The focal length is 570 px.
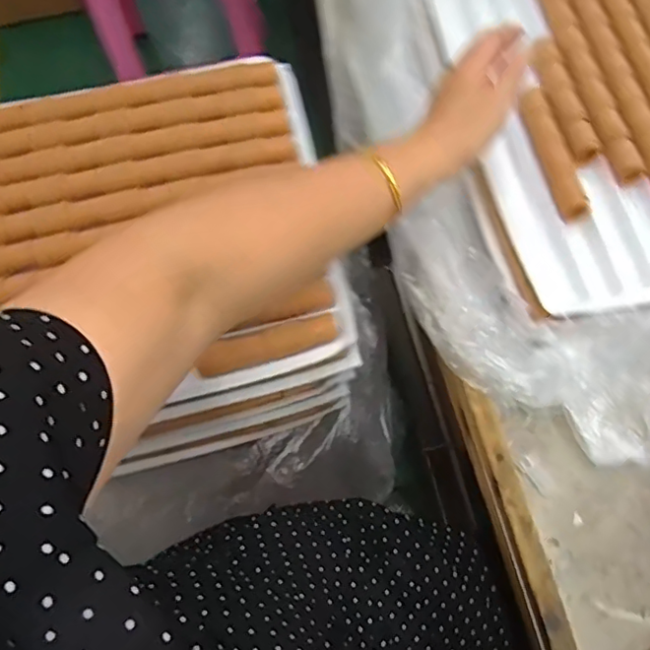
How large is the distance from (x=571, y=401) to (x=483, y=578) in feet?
0.689

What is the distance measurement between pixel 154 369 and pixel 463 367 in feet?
0.793

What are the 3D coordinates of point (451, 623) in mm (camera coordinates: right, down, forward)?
(114, 271, 481)

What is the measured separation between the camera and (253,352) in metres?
0.466

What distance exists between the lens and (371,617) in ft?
1.441

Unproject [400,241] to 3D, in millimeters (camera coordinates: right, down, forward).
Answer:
(68, -69, 498)

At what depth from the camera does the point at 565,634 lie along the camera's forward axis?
368 millimetres

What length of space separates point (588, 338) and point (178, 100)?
425 mm

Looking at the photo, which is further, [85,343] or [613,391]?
[613,391]

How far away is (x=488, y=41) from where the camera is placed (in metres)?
0.443

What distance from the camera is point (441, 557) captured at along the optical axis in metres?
0.503

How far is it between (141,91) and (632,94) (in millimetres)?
453

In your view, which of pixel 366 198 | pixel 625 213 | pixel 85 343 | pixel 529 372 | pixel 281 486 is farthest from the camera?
pixel 281 486

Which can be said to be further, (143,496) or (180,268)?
(143,496)

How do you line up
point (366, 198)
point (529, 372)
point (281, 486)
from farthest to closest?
point (281, 486) → point (529, 372) → point (366, 198)

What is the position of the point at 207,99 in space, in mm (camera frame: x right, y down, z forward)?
(-102, -202, 576)

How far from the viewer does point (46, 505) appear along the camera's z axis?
19.8 cm

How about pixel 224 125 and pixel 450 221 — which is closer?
pixel 450 221

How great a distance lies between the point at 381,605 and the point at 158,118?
0.481 meters

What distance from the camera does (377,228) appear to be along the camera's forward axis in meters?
0.422

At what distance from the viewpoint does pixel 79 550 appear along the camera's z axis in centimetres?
20.0

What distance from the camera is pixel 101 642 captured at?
0.623ft

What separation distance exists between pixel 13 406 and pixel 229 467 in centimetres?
50.3
